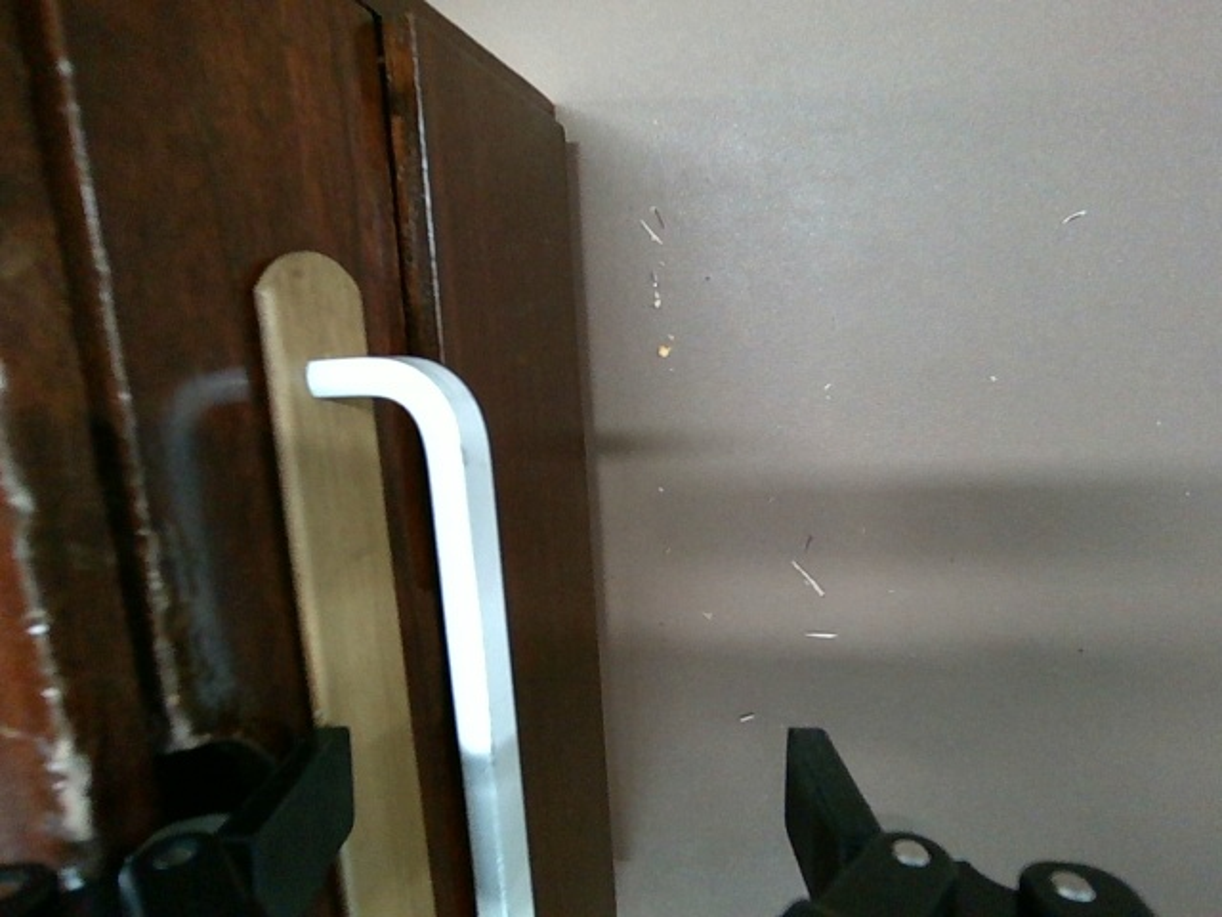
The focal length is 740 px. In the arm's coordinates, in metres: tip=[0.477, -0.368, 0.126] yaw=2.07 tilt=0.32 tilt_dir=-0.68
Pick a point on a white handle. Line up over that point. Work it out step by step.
White handle: at (422, 386)
Going straight down, the gripper lands at: (689, 555)
Error right in the picture ≈ -0.019 m
Error up in the picture ≈ 0.081 m
Picture right, in the arm's axes = (cos(yaw), sin(yaw)) = (cos(2.07), sin(2.07)) = (-0.479, 0.878)
Picture up, in the arm's axes = (-sin(yaw), cos(yaw)) = (-0.878, -0.479)
Move = error right * picture right + error up * picture up = -0.019 * (-0.479, 0.878) + 0.081 * (-0.878, -0.479) = (-0.062, -0.055) m
Goal = tip + move = (0.477, -0.368) + (-0.062, -0.055) = (0.415, -0.423) m
Length of the move = sqrt((-0.062)^2 + (-0.055)^2) = 0.083 m
Lined up before the move (within 0.02 m)? 0.083 >= 0.02, so no
